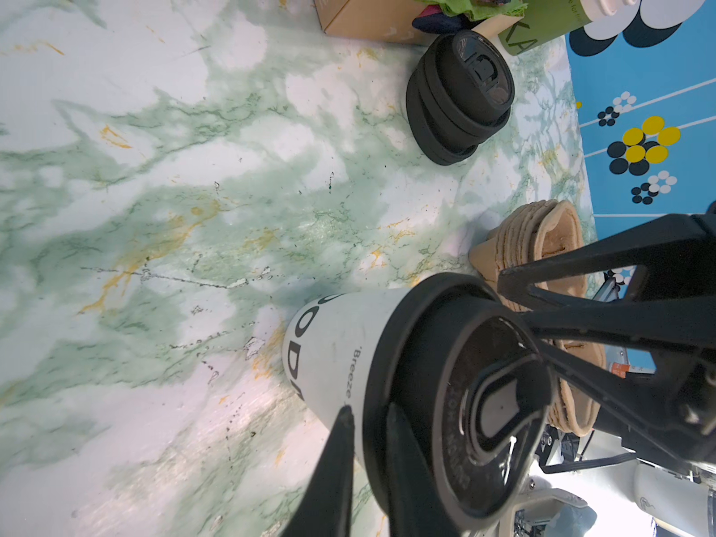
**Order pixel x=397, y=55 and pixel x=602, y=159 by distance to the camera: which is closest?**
pixel x=397, y=55

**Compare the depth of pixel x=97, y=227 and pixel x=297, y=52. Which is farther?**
pixel x=297, y=52

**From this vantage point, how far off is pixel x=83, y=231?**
around 13.7 cm

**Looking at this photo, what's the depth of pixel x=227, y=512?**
around 17.3 cm

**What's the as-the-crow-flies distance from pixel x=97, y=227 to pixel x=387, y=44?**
around 23.8 cm

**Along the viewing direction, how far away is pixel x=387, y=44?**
around 24.3 cm

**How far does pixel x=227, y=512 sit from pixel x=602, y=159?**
around 72.8 cm

